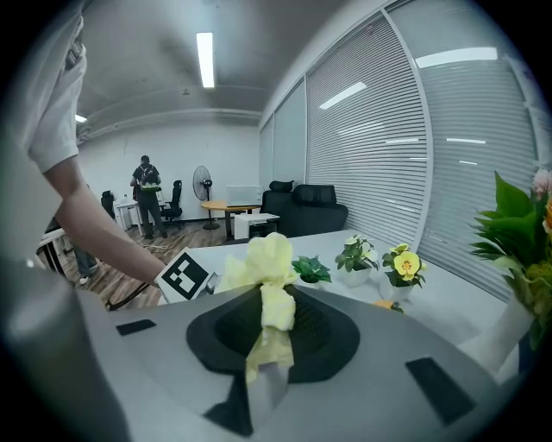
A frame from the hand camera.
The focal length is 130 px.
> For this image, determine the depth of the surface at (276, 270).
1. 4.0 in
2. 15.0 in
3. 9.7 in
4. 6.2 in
1. 4.0 in
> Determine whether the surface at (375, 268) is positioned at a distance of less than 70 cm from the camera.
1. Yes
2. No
1. Yes
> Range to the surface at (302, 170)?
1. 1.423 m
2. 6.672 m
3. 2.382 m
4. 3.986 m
1. 1.423 m
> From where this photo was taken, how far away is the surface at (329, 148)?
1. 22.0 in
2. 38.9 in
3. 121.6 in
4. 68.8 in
2. 38.9 in
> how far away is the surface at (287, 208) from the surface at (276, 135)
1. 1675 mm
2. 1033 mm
1. 1675 mm
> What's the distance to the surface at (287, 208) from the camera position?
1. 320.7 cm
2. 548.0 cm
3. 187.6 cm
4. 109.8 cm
4. 109.8 cm
